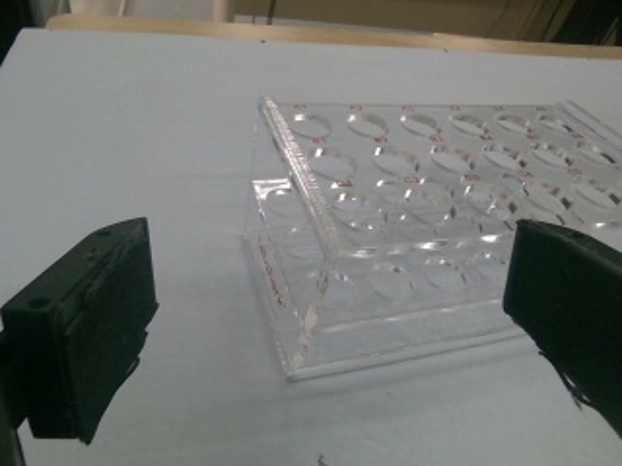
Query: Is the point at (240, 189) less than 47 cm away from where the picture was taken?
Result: Yes
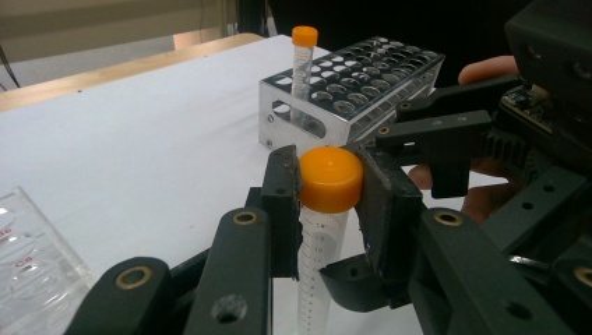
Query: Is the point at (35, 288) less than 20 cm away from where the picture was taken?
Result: Yes
